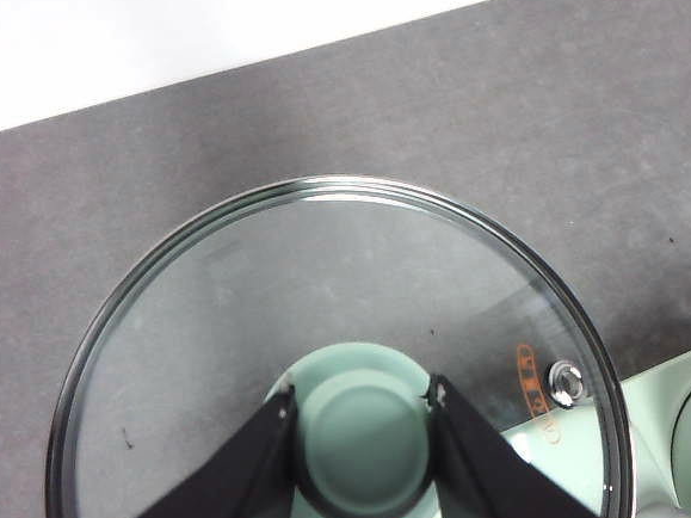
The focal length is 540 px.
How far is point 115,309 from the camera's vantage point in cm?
15.6

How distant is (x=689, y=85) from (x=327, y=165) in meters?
0.360

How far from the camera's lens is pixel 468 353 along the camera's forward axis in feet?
1.350

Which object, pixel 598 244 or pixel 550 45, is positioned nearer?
pixel 598 244

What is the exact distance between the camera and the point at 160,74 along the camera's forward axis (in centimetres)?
48.6

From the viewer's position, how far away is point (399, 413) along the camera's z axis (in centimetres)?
10.7

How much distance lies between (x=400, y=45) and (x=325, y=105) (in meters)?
0.102

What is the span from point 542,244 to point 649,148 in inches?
5.79

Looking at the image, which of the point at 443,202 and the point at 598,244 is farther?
the point at 598,244

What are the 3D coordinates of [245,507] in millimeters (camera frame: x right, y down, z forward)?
(-15, 37, 80)

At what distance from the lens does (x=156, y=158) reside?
46.9 cm

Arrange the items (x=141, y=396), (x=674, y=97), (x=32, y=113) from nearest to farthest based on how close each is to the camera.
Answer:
(x=141, y=396)
(x=32, y=113)
(x=674, y=97)

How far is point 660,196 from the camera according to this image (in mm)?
469

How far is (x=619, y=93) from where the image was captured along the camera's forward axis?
1.677 feet

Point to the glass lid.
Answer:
(331, 291)

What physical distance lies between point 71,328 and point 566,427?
0.369 meters

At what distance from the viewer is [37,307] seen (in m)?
0.417

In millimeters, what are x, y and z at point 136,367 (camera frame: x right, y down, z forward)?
(-152, 79, 400)
